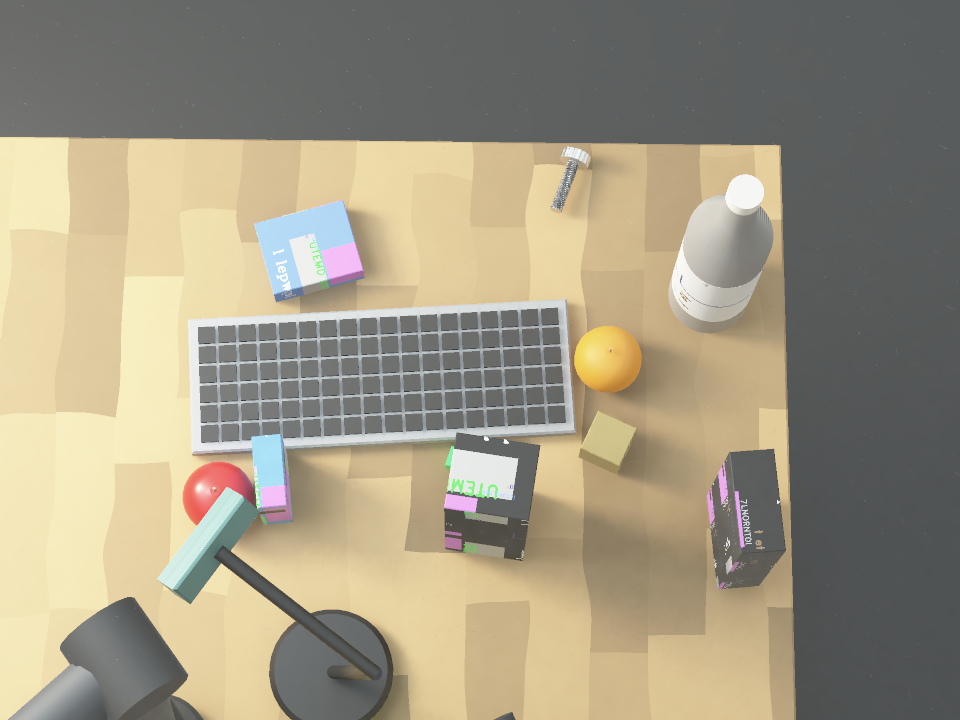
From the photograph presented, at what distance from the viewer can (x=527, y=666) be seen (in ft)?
6.973

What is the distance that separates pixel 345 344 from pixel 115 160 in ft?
0.965

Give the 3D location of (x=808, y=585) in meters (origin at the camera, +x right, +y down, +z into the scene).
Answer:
(0.405, 0.278, 2.874)

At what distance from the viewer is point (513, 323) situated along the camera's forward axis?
219.1 centimetres

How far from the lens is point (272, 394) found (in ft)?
7.124

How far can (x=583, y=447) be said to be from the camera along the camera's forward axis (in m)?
2.138

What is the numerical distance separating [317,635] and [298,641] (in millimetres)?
286

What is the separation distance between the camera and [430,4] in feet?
10.067

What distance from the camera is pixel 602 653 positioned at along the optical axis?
6.985 ft

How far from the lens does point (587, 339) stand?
215.6cm

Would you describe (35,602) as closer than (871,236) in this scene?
Yes

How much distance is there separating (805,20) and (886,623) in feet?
2.628

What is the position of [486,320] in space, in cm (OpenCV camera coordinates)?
(0.6, -3.7, 219.2)

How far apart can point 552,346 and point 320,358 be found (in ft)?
0.715

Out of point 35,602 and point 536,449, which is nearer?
point 536,449

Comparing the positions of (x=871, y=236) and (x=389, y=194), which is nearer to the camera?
(x=389, y=194)

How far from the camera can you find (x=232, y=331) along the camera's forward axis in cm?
218.7
